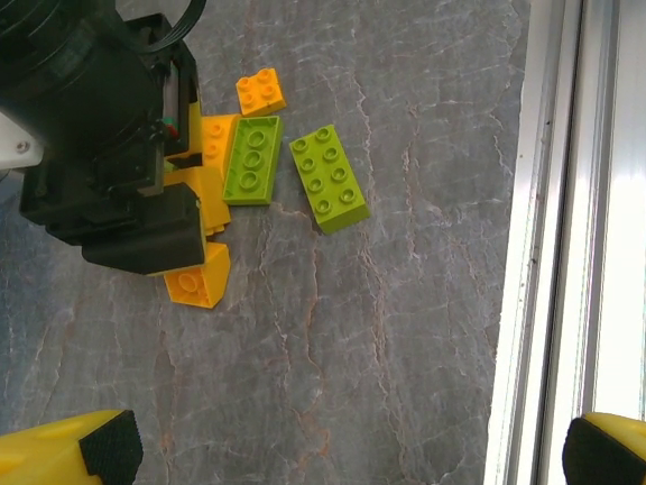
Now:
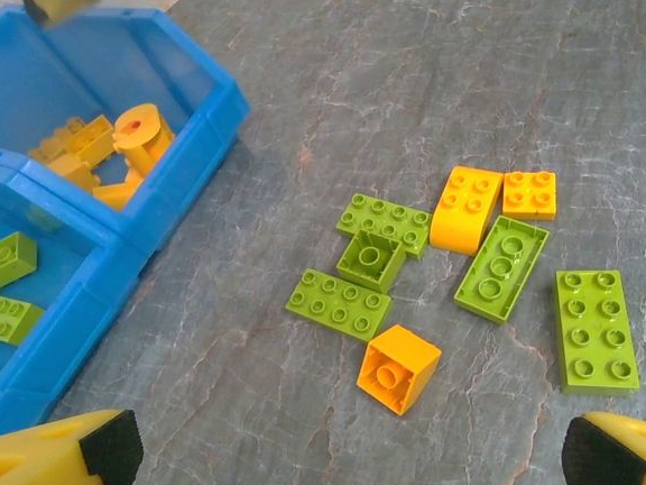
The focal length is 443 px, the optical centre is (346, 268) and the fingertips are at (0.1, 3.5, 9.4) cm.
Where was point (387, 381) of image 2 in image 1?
[190, 286]
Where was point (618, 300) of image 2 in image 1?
[334, 145]
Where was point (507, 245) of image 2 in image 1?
[252, 140]
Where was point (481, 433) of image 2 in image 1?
[279, 292]
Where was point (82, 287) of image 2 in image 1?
out of view
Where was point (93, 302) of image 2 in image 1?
out of view
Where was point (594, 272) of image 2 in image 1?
[315, 132]
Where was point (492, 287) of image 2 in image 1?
[251, 178]
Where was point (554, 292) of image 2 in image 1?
[294, 161]
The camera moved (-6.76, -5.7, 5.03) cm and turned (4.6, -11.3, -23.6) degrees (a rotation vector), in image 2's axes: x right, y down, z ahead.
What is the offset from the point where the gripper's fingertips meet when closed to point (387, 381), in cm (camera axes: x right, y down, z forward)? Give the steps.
In image 1: (190, 286)
Lens distortion: small
Corrected for the turn = (190, 286) rotated by (-4.6, 11.3, 23.6) degrees = (279, 275)
Disparity in x = 279 - 387 = -108 px
Pixels from centre = 279 - 346 = -67 px
Depth = (focal length * move right - pixels from centre * move ahead) / disparity = (443 * (-6.76) - (-67) * 5.03) / (-108) = (-2994.68 - (-337.01)) / (-108) = -2657.67 / (-108) = 24.6 cm
Right of the camera = (x - centre x) * depth / focal length = (387 - 346) * 24.6 / 443 = 2.3 cm
Down from the camera = (y - centre y) * depth / focal length = (381 - 268) * 24.6 / 443 = 6.3 cm
From the fingertips = (right, down, depth) - fingertips = (2.3, 6.3, 24.6) - (0.1, 3.5, 9.4) = (2.2, 2.8, 15.2) cm
If I closed now, would that point be between the fingertips? no
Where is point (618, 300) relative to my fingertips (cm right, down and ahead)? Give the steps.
In image 1: (334, 145)
Lens distortion: small
Corrected for the turn = (334, 145) rotated by (-4.6, 11.3, 23.6) degrees = (463, 203)
Disparity in x = 463 - 618 = -155 px
Pixels from centre = 463 - 346 = 117 px
Depth = (focal length * move right - pixels from centre * move ahead) / disparity = (443 * (-6.76) - 117 * 5.03) / (-155) = (-2994.68 - 588.51) / (-155) = -3583.19 / (-155) = 23.1 cm
Right of the camera = (x - centre x) * depth / focal length = (618 - 346) * 23.1 / 443 = 14.2 cm
Down from the camera = (y - centre y) * depth / focal length = (300 - 268) * 23.1 / 443 = 1.7 cm
From the fingertips = (right, down, depth) - fingertips = (14.2, 1.7, 23.1) - (0.1, 3.5, 9.4) = (14.1, -1.8, 13.7) cm
If I closed now, would that point be between the fingertips? no
